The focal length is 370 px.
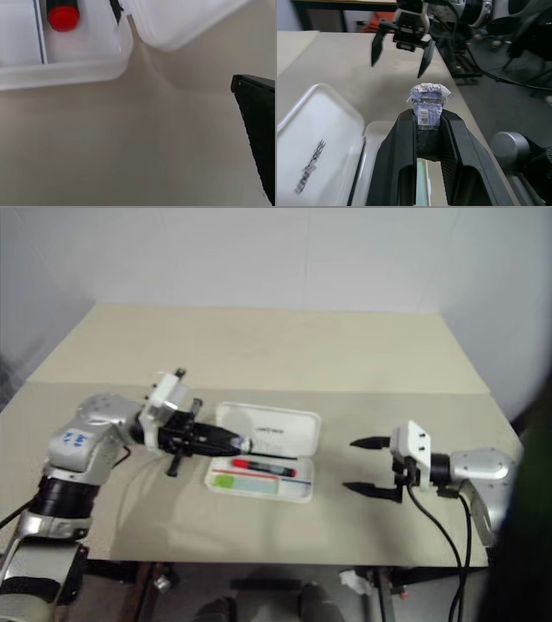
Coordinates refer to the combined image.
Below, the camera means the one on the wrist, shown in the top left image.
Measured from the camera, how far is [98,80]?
0.20m

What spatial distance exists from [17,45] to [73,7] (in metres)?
0.04

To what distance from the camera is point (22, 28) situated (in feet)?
0.66

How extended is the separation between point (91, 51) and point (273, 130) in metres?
0.13

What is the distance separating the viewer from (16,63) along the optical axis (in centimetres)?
18.9

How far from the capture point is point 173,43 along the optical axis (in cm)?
18.7

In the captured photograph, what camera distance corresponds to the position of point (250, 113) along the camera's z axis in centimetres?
10.1

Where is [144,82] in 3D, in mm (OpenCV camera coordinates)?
(3, -12, 207)

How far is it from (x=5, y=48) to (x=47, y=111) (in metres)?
0.04

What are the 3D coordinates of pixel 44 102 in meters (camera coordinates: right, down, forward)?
(-0.048, 0.000, 0.185)

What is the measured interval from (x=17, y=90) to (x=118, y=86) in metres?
0.05

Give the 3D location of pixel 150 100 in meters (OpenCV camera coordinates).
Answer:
(0.007, -0.002, 0.202)

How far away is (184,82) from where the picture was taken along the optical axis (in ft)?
0.70

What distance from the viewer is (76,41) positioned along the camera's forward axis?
0.20 metres

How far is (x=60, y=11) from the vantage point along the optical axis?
19.5cm

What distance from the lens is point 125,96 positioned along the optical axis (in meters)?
0.20

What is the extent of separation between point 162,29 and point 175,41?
0.040 ft

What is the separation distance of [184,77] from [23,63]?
0.09 meters
